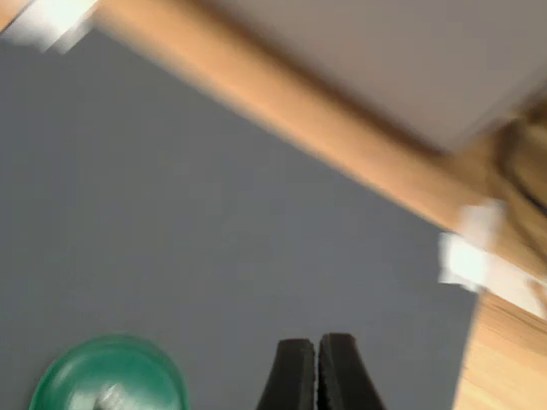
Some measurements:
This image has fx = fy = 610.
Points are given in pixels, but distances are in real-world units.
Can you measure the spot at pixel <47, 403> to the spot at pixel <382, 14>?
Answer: 304 millimeters
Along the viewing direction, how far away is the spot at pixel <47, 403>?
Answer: 330 millimeters
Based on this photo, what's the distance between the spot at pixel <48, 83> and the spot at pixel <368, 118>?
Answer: 228 millimeters
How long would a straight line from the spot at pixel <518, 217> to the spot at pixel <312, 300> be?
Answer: 189 millimeters
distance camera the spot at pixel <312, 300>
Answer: 399 millimeters
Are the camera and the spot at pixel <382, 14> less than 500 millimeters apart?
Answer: yes
